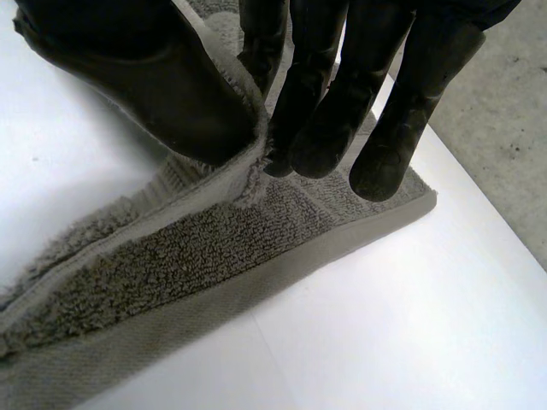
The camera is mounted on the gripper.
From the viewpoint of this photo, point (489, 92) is 53.5 cm away.
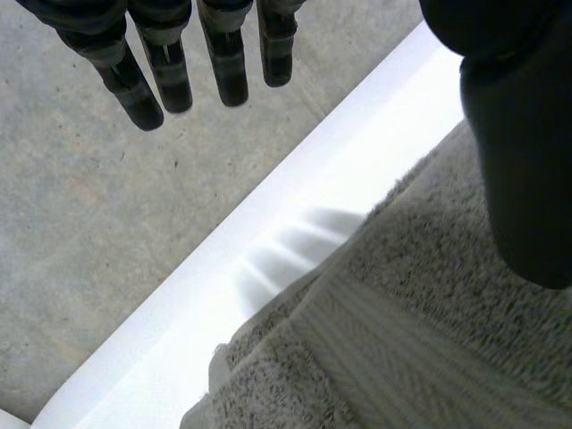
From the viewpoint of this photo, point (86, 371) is 42.1 cm away.
